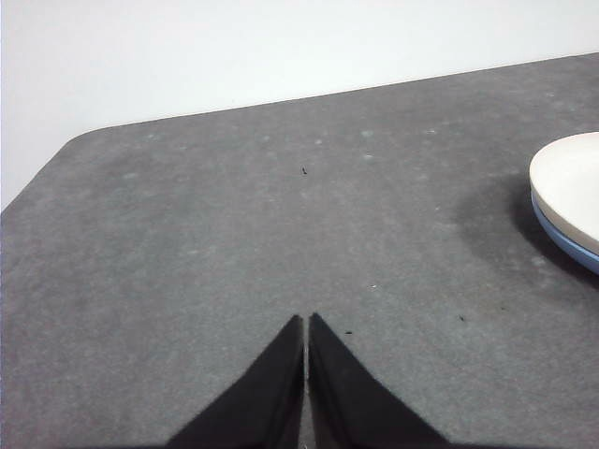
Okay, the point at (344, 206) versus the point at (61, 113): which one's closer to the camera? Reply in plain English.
Of the point at (61, 113) and the point at (344, 206), the one nearer the lens is the point at (344, 206).
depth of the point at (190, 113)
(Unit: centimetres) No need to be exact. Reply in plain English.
From where the picture was taken, the point at (190, 113) is about 70cm away.
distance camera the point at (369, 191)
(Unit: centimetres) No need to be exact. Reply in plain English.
The distance from the camera to the point at (369, 191) is 43cm.
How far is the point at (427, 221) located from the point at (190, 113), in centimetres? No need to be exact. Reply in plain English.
The distance separating the point at (427, 221) and the point at (190, 113) is roughly 48cm.
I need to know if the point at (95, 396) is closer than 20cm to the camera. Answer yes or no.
No.
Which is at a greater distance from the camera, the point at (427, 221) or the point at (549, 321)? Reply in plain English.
Between the point at (549, 321) and the point at (427, 221), the one that lies farther from the camera is the point at (427, 221).
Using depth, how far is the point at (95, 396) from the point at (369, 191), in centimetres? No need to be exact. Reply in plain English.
The Euclidean distance from the point at (95, 396) to the point at (369, 191) measures 29cm.
